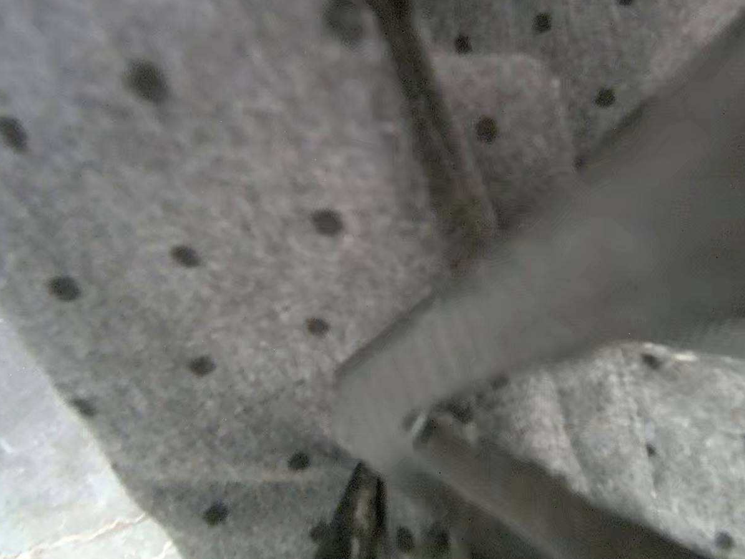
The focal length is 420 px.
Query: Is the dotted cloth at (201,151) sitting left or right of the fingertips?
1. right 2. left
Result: 2
